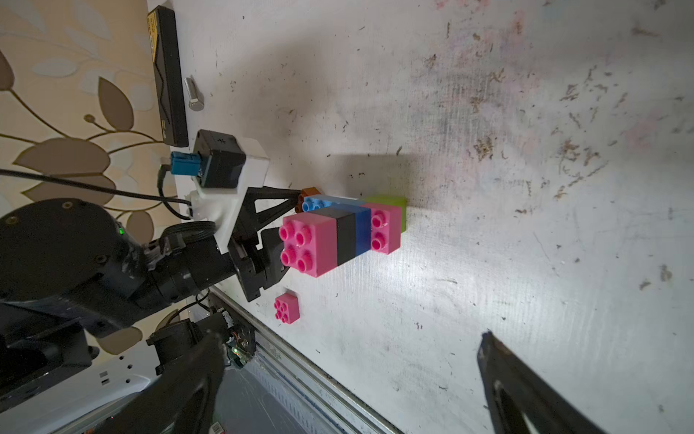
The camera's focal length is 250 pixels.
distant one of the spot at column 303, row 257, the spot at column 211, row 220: spot at column 211, row 220
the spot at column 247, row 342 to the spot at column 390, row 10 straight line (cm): 53.1
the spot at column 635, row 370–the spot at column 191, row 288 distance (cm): 34.1
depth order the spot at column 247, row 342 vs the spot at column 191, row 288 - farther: spot at column 247, row 342
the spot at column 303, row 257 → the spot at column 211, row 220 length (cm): 14.1
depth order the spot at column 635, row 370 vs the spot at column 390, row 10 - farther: spot at column 390, row 10
